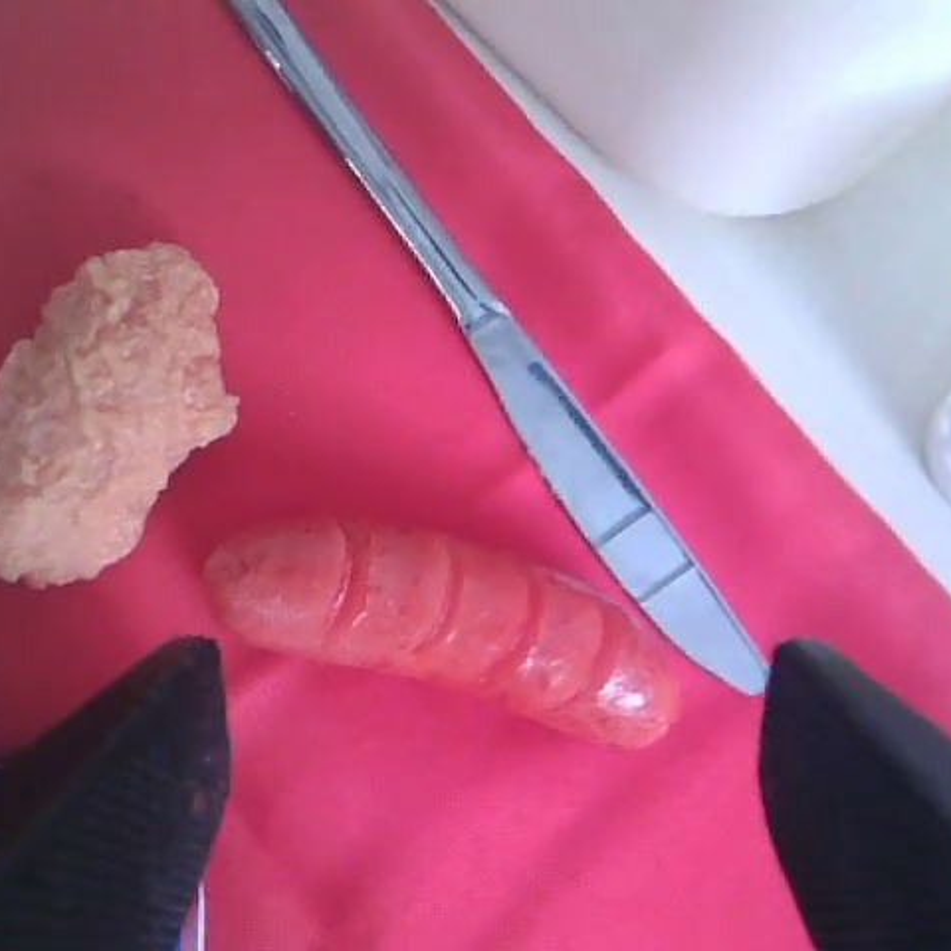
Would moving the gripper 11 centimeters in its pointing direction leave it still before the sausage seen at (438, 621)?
Nope
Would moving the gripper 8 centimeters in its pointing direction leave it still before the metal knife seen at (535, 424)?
Yep
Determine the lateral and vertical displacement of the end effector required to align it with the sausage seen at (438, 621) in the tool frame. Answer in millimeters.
Left: 11 millimeters, then down: 20 millimeters
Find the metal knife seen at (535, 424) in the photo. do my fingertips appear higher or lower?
Lower
